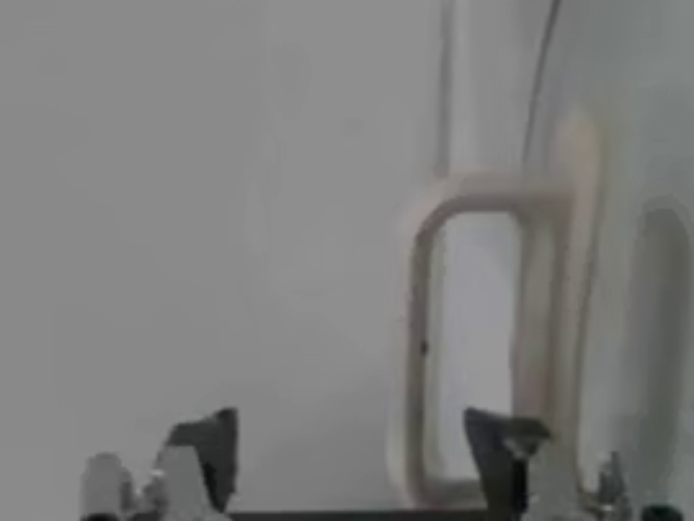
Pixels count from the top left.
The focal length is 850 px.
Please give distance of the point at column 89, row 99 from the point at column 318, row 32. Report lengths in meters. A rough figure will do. 0.17
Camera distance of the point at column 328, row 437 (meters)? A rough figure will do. 0.66
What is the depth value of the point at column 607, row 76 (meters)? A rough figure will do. 0.28
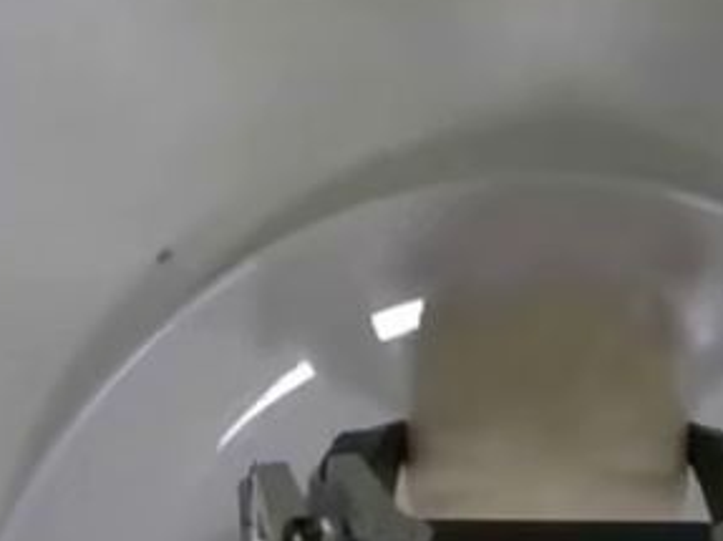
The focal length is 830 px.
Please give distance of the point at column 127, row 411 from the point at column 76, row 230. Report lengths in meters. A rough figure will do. 0.06
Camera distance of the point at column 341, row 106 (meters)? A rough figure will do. 0.26
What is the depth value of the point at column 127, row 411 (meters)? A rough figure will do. 0.24
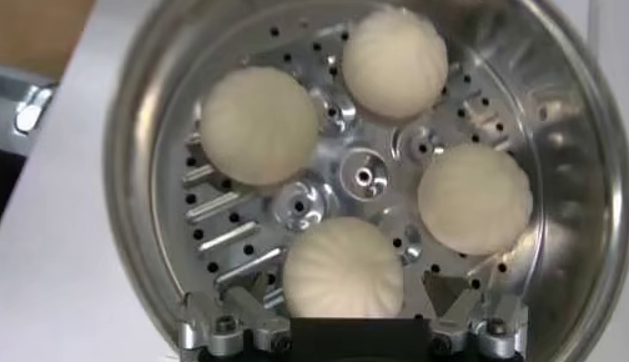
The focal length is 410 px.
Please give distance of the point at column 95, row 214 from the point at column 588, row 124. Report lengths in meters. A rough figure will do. 0.41
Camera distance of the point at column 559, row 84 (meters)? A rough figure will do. 0.26
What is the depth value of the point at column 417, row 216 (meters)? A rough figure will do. 0.28
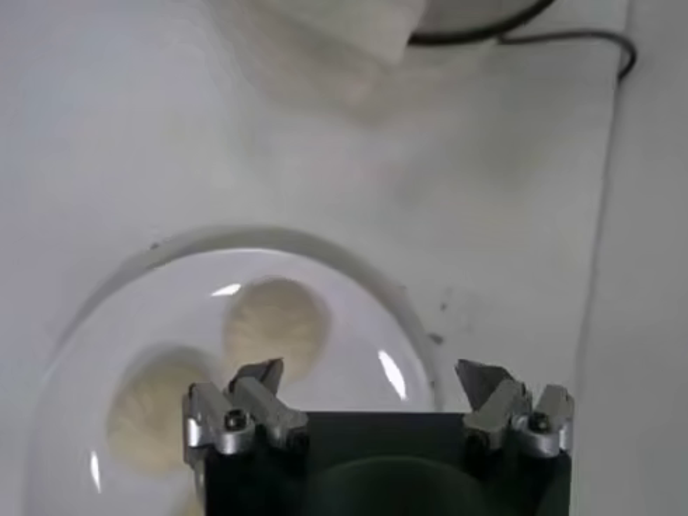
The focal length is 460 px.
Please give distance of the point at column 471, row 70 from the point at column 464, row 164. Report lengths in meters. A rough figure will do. 0.09
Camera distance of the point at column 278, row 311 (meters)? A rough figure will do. 0.37
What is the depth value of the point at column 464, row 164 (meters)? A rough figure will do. 0.42
